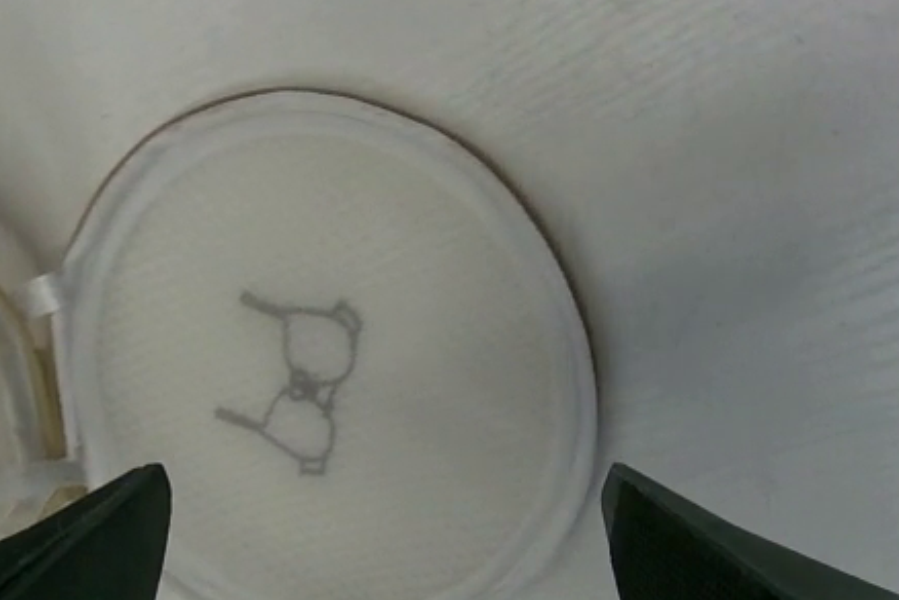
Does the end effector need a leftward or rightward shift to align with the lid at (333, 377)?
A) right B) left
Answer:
B) left
